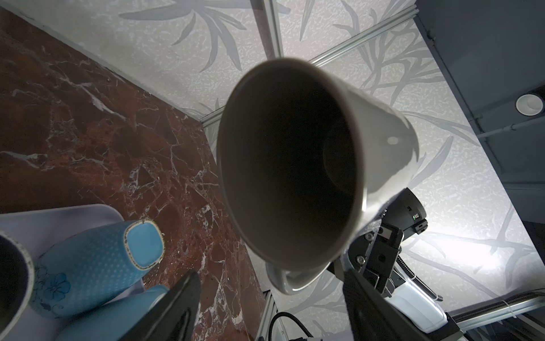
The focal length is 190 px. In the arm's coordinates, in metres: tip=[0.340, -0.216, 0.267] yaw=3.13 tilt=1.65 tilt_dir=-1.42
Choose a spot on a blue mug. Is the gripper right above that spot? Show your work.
Blue mug: pixel (89, 266)
Where the gripper would land: (270, 280)
Error right in the picture ≈ -0.022 m
Error up in the picture ≈ 0.080 m
Picture right, in the arm's axes = (cos(yaw), sin(yaw)) = (cos(3.13), sin(3.13)) = (-1.000, 0.012)
Picture up, in the arm's axes = (-sin(yaw), cos(yaw)) = (-0.012, -1.000)
Move = error right × picture right + error up × picture up = -0.022 × (-1.000, 0.012) + 0.080 × (-0.012, -1.000) = (0.021, -0.080) m
New position = tip + move = (0.340, -0.216) + (0.021, -0.080) = (0.361, -0.296) m
Distance to move = √(0.021² + (-0.080)²) = 0.083 m
Lined up (within 0.02 m)? 0.083 ≥ 0.02, so no
